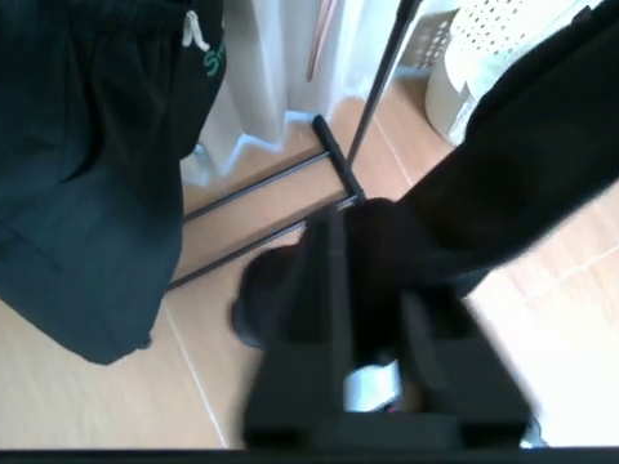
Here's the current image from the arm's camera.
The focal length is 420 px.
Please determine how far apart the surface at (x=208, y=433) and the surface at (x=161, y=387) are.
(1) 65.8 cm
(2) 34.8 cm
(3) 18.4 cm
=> (3)
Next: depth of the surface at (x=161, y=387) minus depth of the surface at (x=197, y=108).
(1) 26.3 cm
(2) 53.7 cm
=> (2)
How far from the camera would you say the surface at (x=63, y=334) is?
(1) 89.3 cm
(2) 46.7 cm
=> (2)
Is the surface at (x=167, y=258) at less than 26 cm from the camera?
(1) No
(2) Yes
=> (1)
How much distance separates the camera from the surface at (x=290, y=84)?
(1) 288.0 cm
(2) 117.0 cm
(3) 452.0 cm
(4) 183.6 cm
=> (2)
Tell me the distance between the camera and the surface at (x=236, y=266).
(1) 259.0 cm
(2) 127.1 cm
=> (2)
